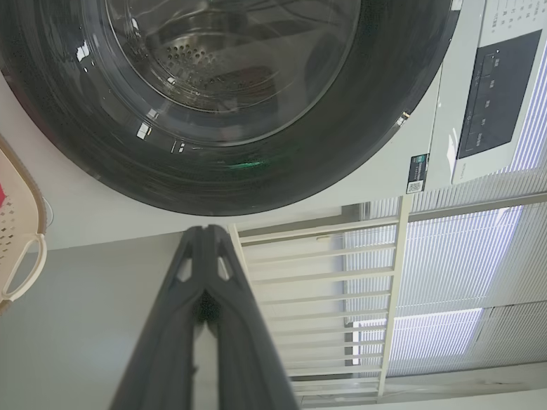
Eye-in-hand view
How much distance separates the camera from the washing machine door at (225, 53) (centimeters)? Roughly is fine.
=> 43 centimeters.
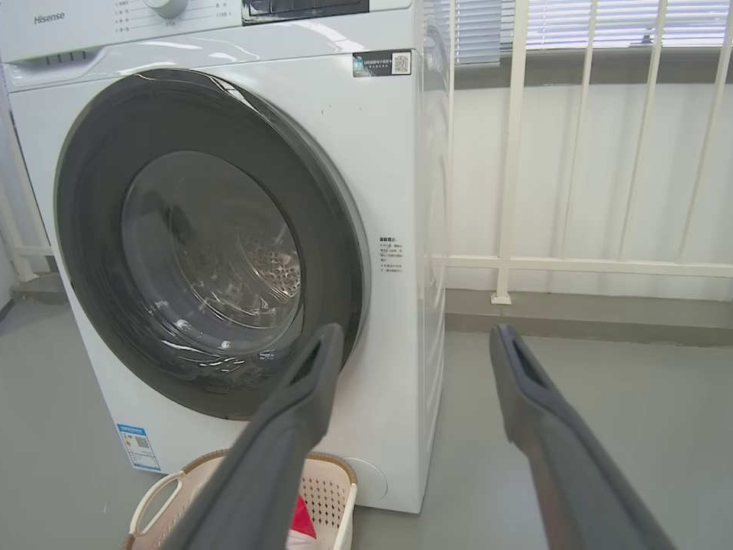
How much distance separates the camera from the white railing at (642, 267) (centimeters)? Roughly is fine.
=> 125 centimeters.
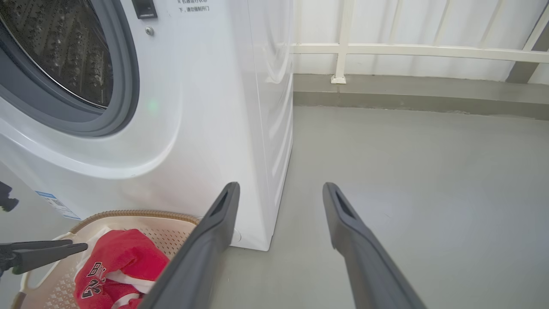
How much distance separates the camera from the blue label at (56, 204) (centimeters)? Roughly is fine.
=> 53 centimeters.
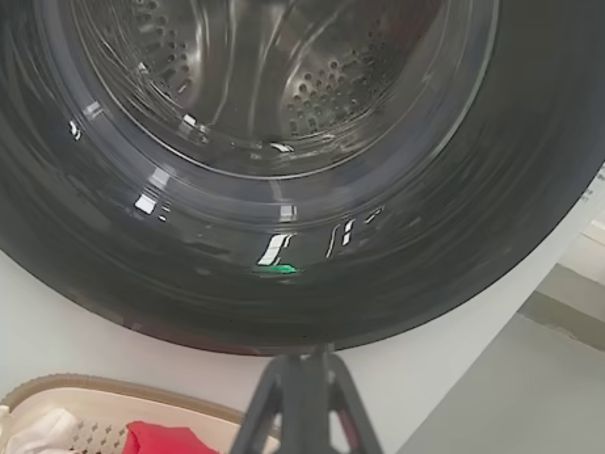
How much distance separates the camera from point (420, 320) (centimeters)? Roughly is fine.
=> 50 centimeters.
